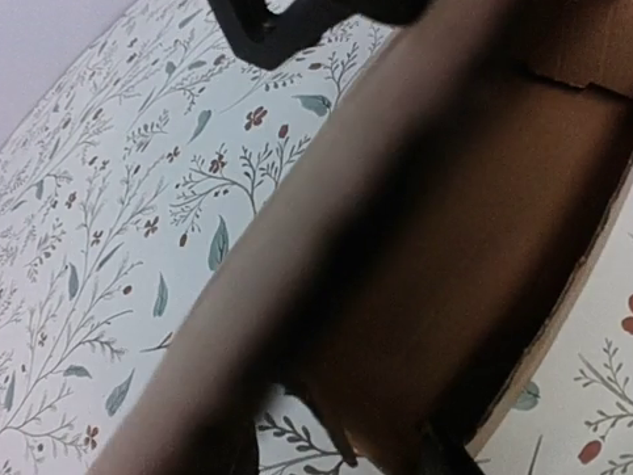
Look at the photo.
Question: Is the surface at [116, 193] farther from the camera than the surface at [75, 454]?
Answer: yes

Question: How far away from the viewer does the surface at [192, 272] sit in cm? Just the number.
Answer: 23.1

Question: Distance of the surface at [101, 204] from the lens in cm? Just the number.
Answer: 31.3

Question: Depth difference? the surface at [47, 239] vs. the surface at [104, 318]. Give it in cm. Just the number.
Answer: 8.6

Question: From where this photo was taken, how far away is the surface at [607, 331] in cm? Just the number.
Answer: 12.5

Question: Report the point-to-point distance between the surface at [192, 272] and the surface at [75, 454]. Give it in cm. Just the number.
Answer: 13.6

